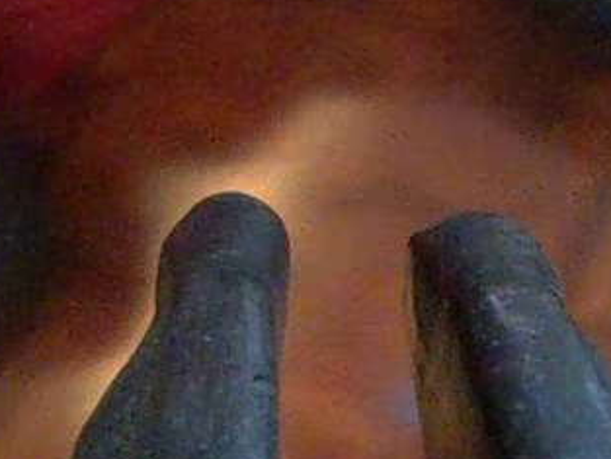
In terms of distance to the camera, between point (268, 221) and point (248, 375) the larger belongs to point (268, 221).
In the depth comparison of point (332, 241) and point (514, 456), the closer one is point (514, 456).
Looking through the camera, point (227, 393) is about 7 centimeters away.
